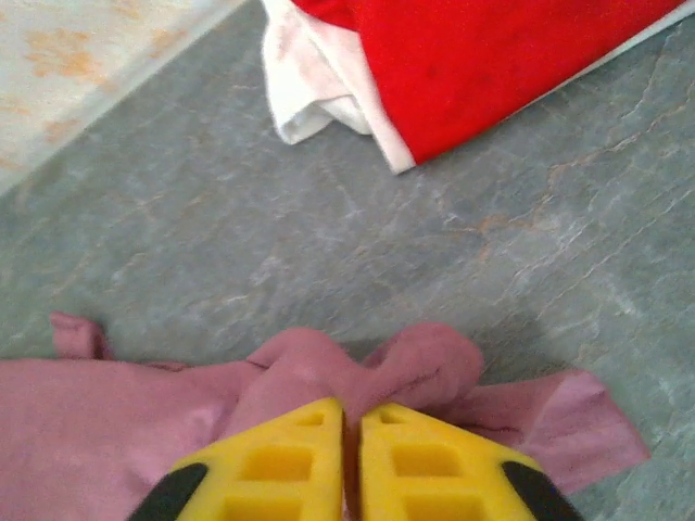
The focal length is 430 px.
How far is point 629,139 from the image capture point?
223mm

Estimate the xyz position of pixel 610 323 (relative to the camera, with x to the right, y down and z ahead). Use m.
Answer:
(0.130, 0.034, 0.212)

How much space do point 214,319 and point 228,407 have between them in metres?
0.065

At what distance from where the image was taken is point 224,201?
12.27 inches

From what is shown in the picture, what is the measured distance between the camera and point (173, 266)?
318 mm

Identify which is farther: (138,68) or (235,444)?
(138,68)

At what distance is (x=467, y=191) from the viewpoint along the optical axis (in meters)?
0.249

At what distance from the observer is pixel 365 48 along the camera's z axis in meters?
0.259

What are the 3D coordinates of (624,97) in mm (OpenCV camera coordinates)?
(148, -87, 228)

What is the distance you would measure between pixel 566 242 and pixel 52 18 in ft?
1.338

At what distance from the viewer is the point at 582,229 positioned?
0.734 feet

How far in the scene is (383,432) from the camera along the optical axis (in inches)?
2.86

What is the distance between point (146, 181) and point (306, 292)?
6.96 inches

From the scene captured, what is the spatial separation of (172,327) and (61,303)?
12.4 cm

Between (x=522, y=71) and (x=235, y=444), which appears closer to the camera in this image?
(x=235, y=444)

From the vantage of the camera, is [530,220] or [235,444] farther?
[530,220]

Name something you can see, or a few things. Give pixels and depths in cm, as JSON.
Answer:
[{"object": "red shirt", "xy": [489, 65], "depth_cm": 23.2}]

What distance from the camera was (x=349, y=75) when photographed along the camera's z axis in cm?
27.2
